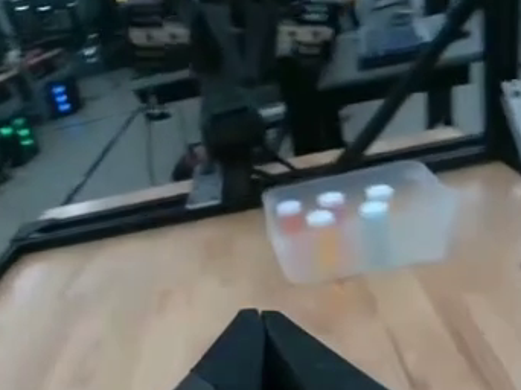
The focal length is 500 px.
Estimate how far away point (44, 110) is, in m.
4.87
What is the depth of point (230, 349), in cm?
8.4
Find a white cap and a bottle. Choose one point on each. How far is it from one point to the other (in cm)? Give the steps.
White cap: at (320, 220), depth ≈ 51.0 cm
Bottle: at (373, 210), depth ≈ 49.6 cm
Offset in the image plane ≈ 5.2 cm
Depth offset = 51.0 − 49.6 = 1.4 cm
Distance = √(offset in the image plane² + depth offset²) = √(5.2² + 1.4²) = 5.4 cm
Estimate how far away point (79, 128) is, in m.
5.20
